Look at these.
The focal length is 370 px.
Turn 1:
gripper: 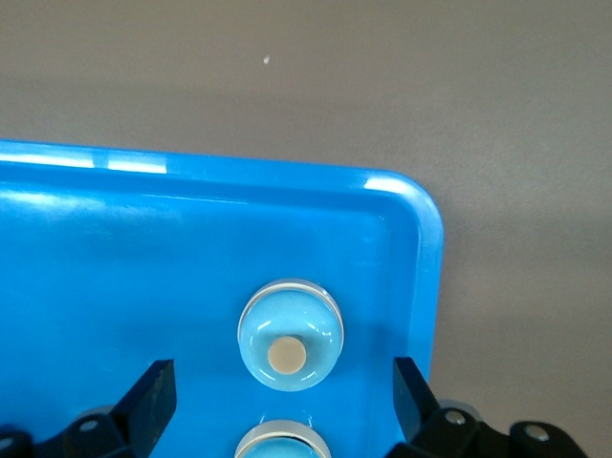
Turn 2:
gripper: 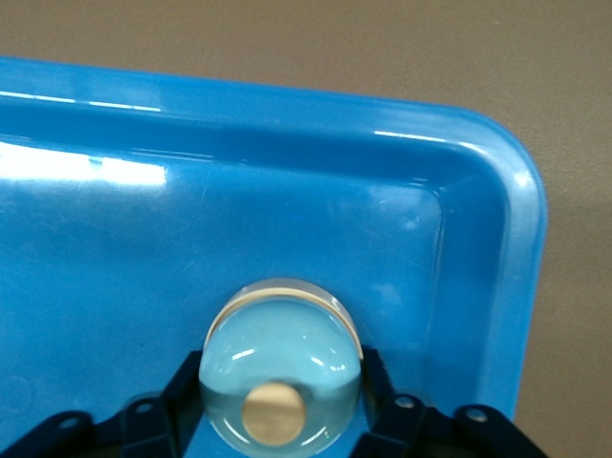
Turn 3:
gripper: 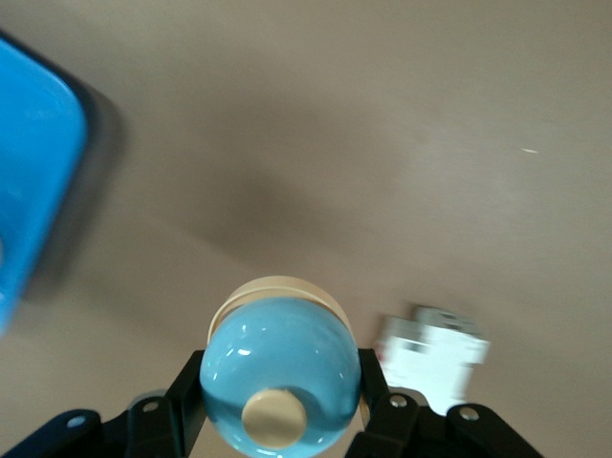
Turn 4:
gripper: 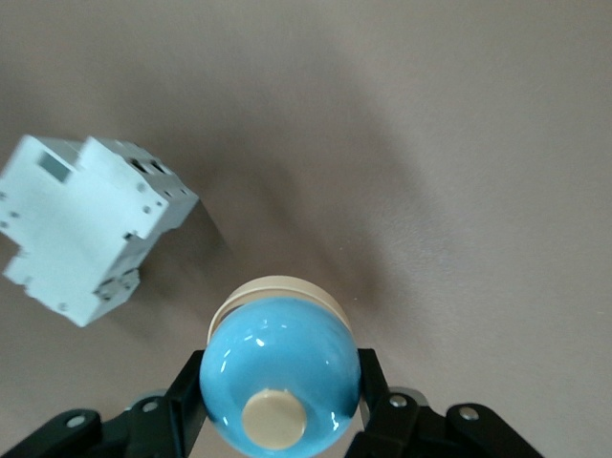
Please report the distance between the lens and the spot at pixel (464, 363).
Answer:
Roughly 0.189 m.
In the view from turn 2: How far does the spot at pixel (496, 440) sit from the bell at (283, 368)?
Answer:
Roughly 0.062 m.
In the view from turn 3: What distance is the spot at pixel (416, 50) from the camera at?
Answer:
Roughly 0.266 m.
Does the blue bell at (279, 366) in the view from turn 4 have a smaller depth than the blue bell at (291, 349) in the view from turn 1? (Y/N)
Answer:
Y.
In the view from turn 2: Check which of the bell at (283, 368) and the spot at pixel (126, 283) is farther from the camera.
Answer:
The spot at pixel (126, 283).
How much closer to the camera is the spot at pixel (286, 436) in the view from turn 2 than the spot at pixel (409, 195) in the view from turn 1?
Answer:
0.081 m.
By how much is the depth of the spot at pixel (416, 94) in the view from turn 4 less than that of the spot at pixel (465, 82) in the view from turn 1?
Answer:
0.053 m.
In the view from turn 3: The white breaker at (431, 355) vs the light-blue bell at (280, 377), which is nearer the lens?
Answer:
The light-blue bell.
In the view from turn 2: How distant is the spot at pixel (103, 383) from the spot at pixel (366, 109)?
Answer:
Roughly 0.156 m.
